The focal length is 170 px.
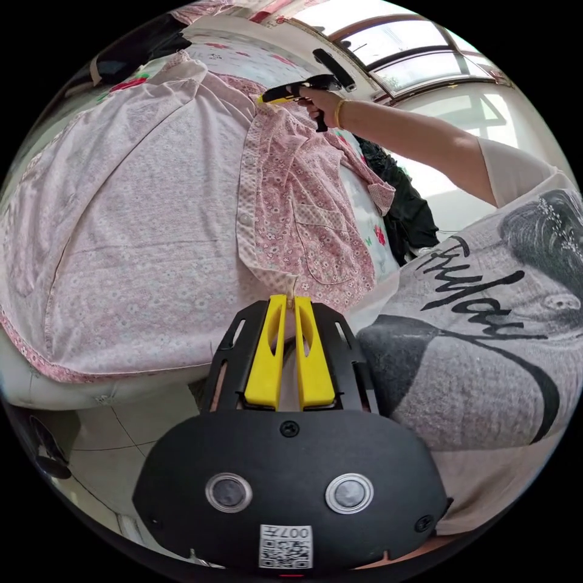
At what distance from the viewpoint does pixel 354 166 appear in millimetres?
483

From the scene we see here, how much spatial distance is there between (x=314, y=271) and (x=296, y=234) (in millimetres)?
71

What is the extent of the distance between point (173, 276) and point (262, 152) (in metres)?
0.27

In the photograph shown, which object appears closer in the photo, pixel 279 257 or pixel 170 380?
pixel 170 380

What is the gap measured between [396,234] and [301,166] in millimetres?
493

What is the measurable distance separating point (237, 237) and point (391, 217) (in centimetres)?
69.0

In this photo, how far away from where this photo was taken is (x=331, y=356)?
0.255ft

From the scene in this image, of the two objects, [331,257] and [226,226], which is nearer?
[226,226]

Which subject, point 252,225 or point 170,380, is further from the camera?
point 252,225

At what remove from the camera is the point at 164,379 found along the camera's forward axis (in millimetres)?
138

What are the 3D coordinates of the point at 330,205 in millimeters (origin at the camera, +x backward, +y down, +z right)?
(-339, -201, 79)

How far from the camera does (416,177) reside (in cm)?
123.0

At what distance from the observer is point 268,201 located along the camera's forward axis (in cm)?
25.1

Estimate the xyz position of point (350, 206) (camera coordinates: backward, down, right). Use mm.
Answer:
(-409, -244, 150)

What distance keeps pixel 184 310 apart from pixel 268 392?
15.0 centimetres

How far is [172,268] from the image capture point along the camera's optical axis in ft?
0.52

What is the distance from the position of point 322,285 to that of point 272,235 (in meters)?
0.12

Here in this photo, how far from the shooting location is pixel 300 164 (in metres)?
0.30

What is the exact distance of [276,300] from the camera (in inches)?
4.60

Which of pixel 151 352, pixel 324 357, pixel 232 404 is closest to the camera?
pixel 232 404

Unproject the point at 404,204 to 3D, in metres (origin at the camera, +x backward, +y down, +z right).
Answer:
(-0.749, -0.511, 0.605)

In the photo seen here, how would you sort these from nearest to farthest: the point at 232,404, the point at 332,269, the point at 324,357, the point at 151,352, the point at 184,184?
1. the point at 232,404
2. the point at 324,357
3. the point at 151,352
4. the point at 184,184
5. the point at 332,269

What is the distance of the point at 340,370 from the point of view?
7.1cm
